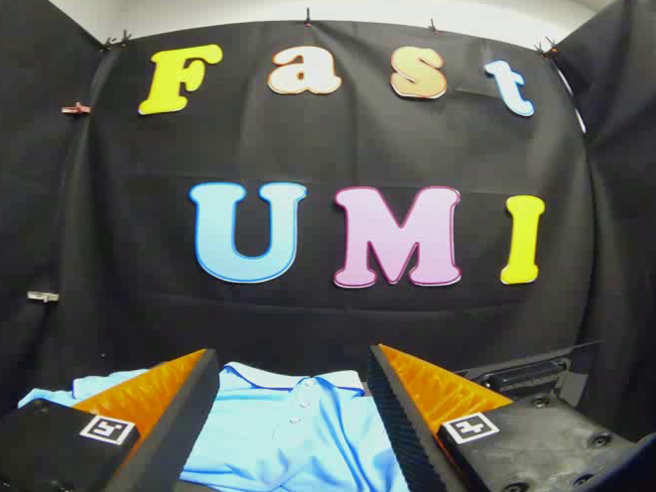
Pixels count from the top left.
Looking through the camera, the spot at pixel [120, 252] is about 84.8 cm away.
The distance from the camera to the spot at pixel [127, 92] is 87.4 cm.
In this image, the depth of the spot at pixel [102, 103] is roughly 86.8 cm.
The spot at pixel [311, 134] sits 88.9 cm from the camera.
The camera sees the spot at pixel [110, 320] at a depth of 83.6 cm.
